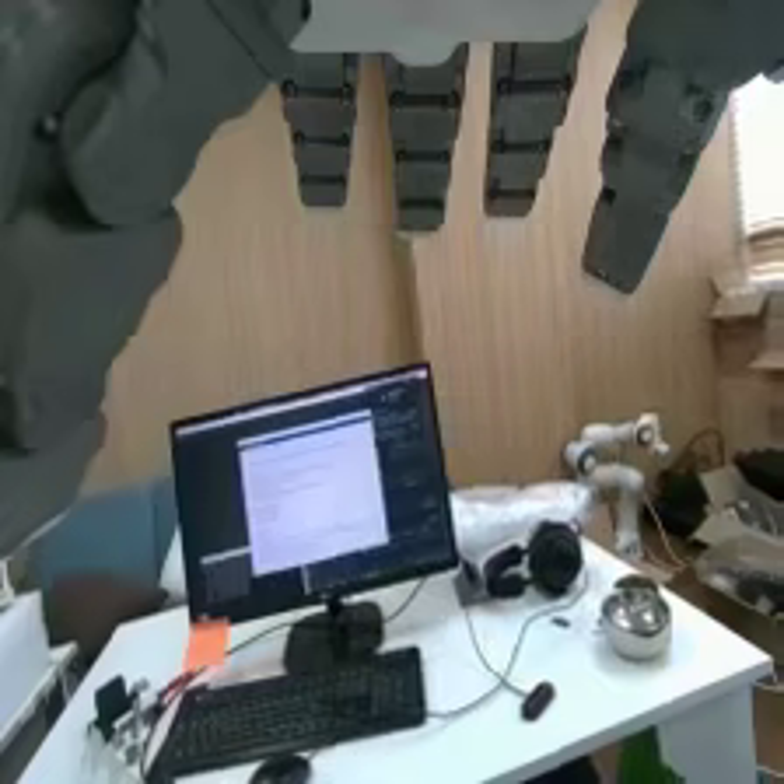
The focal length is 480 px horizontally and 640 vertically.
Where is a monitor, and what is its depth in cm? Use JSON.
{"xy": [316, 495], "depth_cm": 97.8}
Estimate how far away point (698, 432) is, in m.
3.207
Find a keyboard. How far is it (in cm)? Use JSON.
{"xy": [379, 694], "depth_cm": 80.5}
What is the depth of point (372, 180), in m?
2.727
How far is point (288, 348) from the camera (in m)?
2.660
